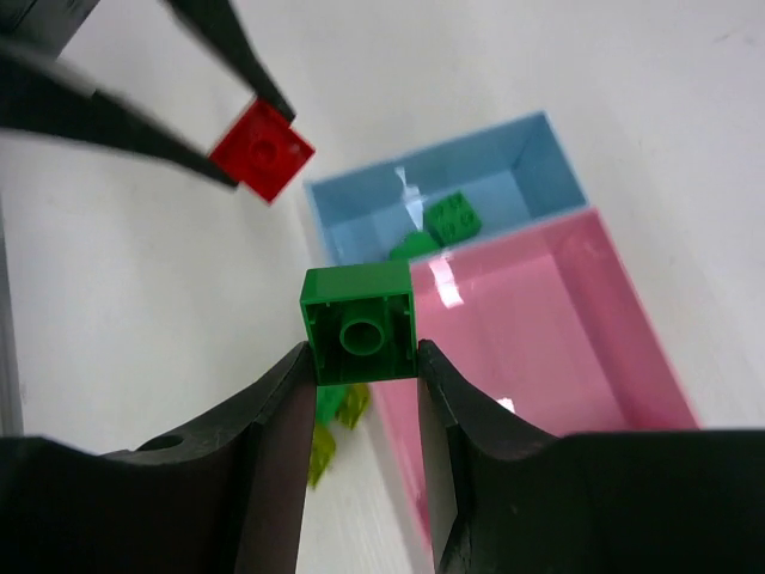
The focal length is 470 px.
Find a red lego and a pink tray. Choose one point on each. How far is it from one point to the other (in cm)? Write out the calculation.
Red lego: pixel (261, 152), depth ≈ 19.9 cm
Pink tray: pixel (532, 311), depth ≈ 34.4 cm
Gap across the image ≈ 17.6 cm
Depth gap = 34.4 − 19.9 = 14.5 cm
Straight-line distance = √(gap across the image² + depth gap²) = √(17.6² + 14.5²) = 22.8 cm
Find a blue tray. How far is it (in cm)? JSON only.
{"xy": [510, 170], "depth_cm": 37.3}
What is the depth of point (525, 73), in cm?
40.0
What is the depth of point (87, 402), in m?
0.344
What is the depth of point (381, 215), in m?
0.368
